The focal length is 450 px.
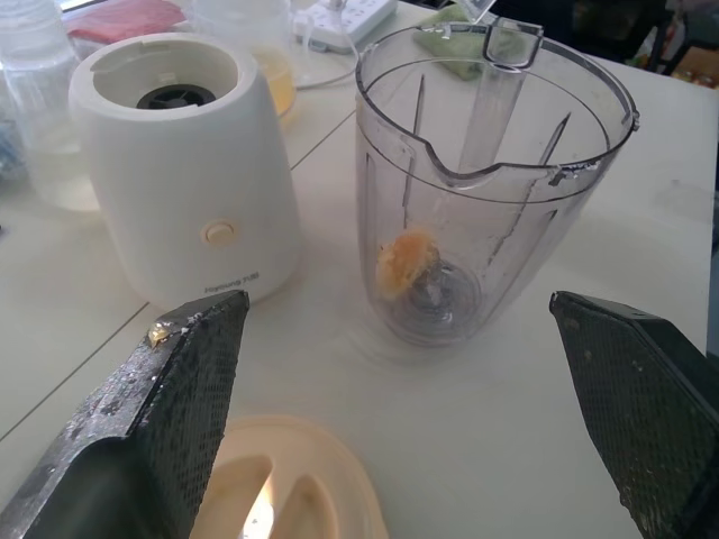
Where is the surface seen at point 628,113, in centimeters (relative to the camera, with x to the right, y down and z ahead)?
(11.7, -6.9, 19.1)

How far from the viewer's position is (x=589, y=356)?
85 millimetres

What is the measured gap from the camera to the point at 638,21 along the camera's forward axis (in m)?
1.131

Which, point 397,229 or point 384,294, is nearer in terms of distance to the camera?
point 397,229

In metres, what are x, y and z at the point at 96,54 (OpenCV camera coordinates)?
(-0.149, -0.123, 0.247)

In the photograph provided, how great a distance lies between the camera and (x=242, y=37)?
433mm

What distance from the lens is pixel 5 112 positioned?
1.184ft

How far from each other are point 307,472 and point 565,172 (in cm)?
19.4

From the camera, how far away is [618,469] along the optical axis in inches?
2.99

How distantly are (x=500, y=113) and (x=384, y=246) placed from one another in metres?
0.108

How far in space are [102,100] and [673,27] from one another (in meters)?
1.412

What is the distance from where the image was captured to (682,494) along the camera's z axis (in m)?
0.061

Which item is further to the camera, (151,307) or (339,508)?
(151,307)

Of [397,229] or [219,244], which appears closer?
[397,229]

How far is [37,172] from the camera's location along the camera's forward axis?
1.169ft

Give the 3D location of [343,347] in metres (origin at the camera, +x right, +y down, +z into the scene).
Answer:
(-0.012, 0.055, 0.318)

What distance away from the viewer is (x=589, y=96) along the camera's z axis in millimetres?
216

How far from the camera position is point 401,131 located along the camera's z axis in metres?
0.171

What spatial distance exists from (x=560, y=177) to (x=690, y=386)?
12.0cm

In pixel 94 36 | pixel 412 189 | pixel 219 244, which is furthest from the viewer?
pixel 94 36

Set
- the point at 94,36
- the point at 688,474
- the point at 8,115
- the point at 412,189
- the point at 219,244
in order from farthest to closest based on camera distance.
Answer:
the point at 94,36 > the point at 8,115 > the point at 219,244 > the point at 412,189 > the point at 688,474

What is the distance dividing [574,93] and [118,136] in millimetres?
236

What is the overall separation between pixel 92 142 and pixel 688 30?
4.203 feet
